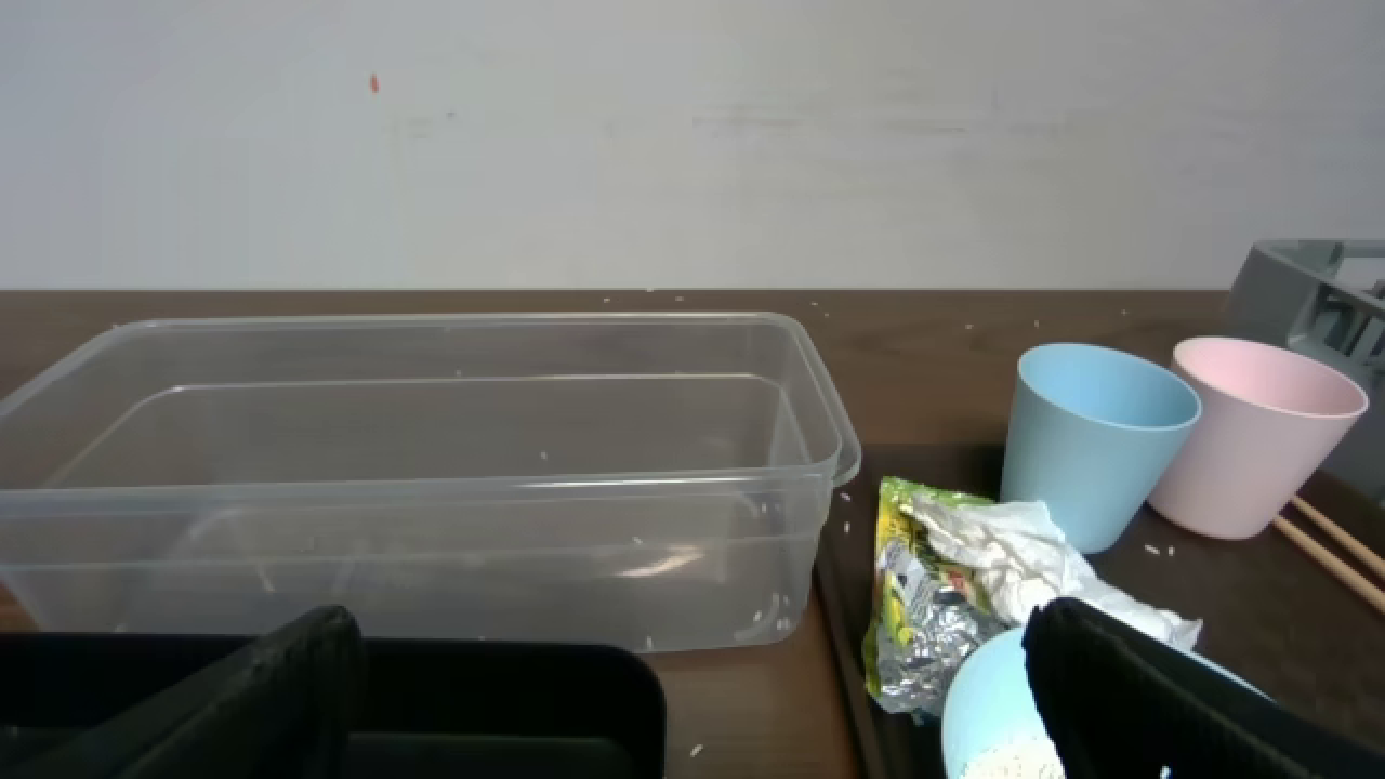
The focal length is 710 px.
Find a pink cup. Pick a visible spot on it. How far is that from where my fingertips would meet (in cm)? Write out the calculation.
Where the fingertips would meet: at (690, 639), depth ≈ 9.5 cm
Pink cup: at (1247, 479), depth ≈ 32.2 cm
Ahead = object depth - fingertip depth = 32.2 - 9.5 = 22.7 cm
Right of the fingertips ≈ 25.5 cm
Down from the fingertips ≈ 0.7 cm
Straight-line distance = sqrt(ahead^2 + right^2 + down^2) = sqrt(22.7^2 + 25.5^2 + 0.7^2) = 34.1 cm
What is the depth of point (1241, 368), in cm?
35.7
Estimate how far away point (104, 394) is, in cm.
30.6
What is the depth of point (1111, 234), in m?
0.61
